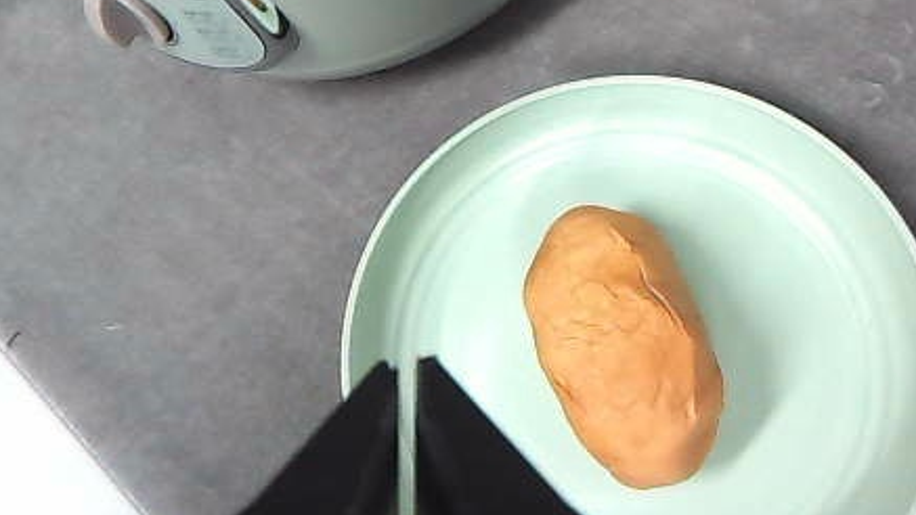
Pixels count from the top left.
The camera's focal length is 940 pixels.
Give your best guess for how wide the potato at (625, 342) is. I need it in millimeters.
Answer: 53
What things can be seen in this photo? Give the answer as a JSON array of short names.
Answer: ["pale green plate", "orange-brown potato-like object", "greenish appliance", "grey surface", "dark gripper jaws"]
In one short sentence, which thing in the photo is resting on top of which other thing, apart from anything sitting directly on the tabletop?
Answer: An orange-brown, potato-like object is resting on a pale green plate.
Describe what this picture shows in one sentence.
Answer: A gripper with dark jaws is over a grey surface where a pale green plate holds an orange-brown, potato-shaped item, with part of a greenish appliance at the top.
